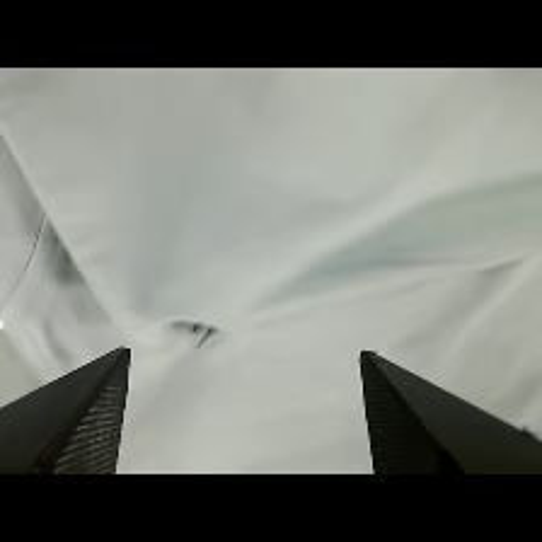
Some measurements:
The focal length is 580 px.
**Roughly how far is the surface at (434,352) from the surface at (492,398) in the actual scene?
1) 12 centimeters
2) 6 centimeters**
2

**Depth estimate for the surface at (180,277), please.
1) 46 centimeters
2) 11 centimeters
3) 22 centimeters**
3

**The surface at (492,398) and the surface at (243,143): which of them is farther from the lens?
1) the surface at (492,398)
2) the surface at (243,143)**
1

